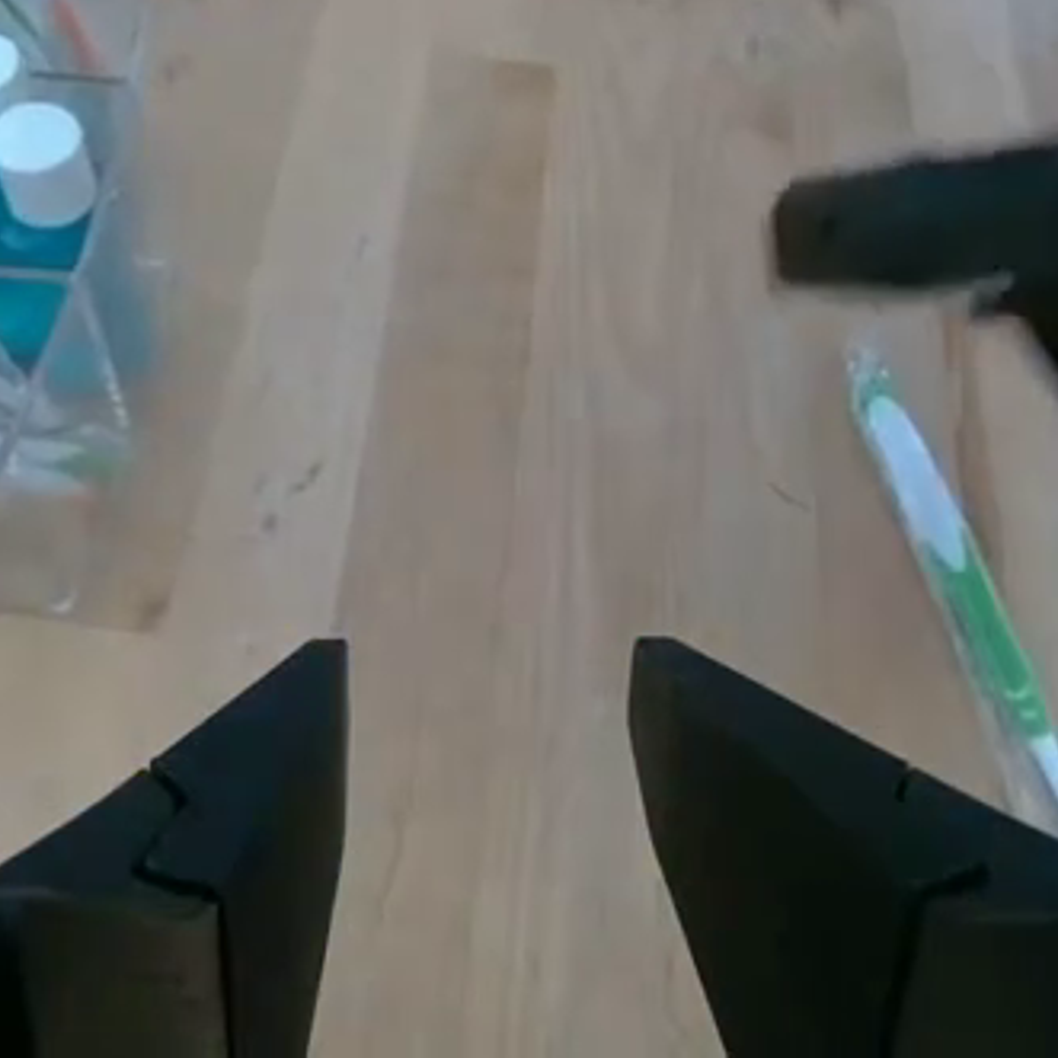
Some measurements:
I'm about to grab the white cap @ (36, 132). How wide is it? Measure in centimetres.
2.0
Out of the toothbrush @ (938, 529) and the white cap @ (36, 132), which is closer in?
white cap
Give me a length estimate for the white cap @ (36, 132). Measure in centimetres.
2.9
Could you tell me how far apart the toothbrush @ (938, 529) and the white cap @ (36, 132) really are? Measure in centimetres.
27.6
